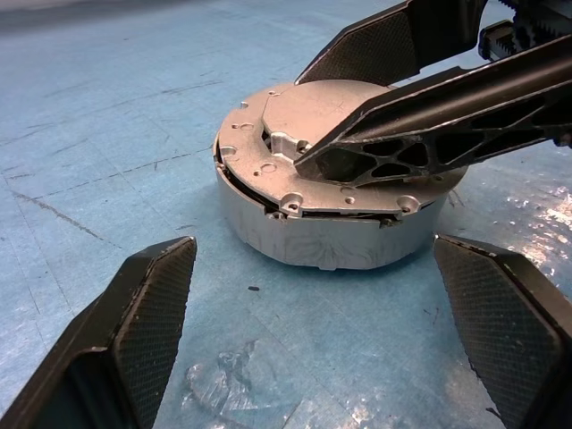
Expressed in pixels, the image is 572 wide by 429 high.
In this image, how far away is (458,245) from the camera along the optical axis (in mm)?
90

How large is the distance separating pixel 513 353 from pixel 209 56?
1.038ft

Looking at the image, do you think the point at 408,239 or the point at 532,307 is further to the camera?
the point at 408,239

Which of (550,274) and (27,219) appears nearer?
(550,274)

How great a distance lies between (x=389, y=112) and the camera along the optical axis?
9.2 cm

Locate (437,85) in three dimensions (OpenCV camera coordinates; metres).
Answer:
(0.038, -0.032, 0.086)

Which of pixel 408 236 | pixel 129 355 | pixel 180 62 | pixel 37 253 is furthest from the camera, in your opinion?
pixel 180 62

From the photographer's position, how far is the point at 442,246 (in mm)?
98

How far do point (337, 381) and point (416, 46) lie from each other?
127 millimetres

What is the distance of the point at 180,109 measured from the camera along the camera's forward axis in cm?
23.6

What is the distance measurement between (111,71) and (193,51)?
7.5 cm

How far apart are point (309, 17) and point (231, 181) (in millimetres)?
351

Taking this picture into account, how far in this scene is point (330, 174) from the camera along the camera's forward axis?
0.362ft

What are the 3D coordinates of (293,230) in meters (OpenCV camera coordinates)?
(0.003, 0.004, 0.113)

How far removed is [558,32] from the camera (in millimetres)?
90

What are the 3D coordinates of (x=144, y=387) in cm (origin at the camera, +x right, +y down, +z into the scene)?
(-2.7, 3.4, 6.8)

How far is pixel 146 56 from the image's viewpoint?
1.037 ft

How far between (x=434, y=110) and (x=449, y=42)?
0.07 metres

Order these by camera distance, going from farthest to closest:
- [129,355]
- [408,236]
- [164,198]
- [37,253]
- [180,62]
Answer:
[180,62], [164,198], [37,253], [408,236], [129,355]

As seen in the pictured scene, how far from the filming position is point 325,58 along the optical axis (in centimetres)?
14.4

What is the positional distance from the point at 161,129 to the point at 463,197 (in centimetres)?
17.4

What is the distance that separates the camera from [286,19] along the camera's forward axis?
39.5 centimetres

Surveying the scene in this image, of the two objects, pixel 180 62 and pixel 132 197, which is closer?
pixel 132 197
